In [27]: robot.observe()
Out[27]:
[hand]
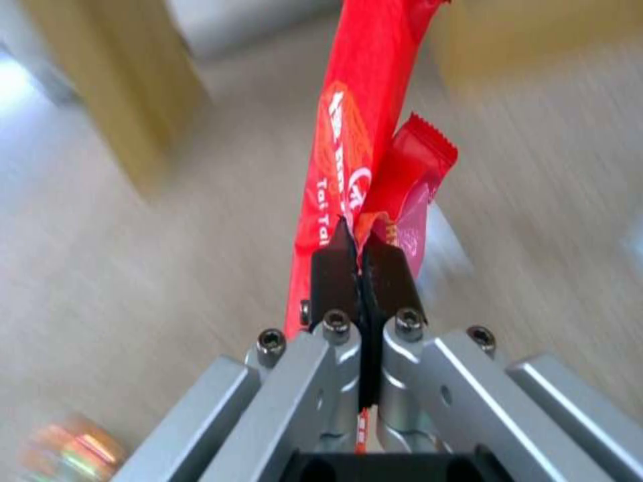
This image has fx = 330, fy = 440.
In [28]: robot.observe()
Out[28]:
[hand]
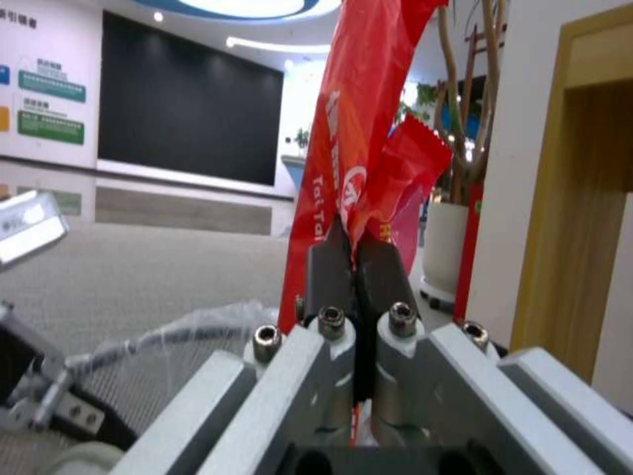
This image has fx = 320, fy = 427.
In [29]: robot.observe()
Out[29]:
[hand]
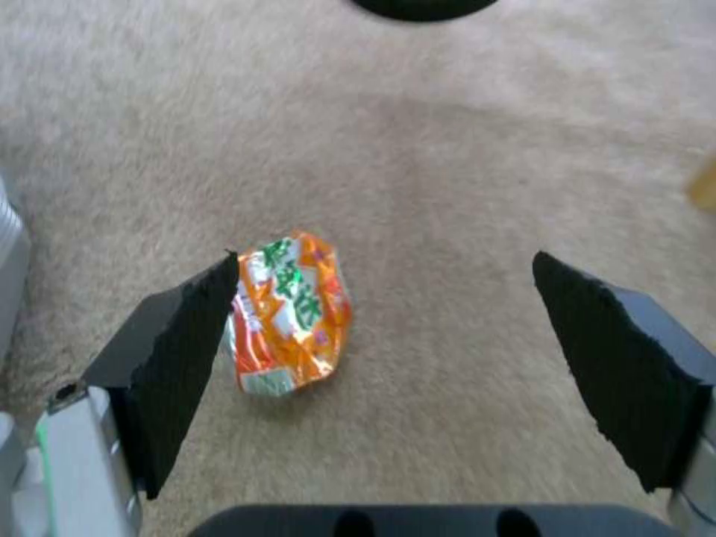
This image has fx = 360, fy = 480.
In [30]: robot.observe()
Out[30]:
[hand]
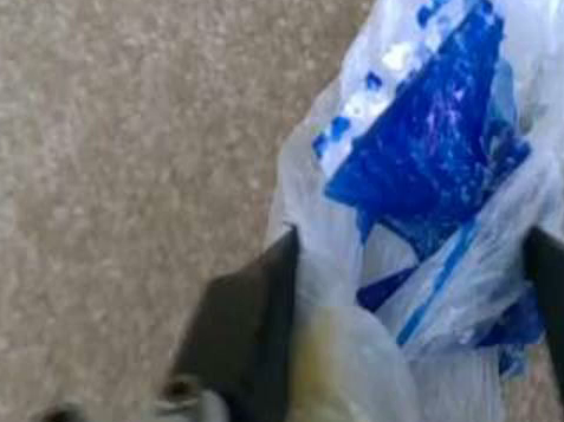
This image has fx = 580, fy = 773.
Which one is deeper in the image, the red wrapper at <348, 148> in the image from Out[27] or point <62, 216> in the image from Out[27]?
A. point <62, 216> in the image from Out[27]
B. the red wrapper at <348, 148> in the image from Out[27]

A

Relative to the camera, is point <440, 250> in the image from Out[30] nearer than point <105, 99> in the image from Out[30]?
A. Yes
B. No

A

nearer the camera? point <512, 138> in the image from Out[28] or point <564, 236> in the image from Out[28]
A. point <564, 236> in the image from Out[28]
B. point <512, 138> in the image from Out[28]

A

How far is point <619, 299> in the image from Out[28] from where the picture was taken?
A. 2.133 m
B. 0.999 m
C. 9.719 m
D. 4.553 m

B

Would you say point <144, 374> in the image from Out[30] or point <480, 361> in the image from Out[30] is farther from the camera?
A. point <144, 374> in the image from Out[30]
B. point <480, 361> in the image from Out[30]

A

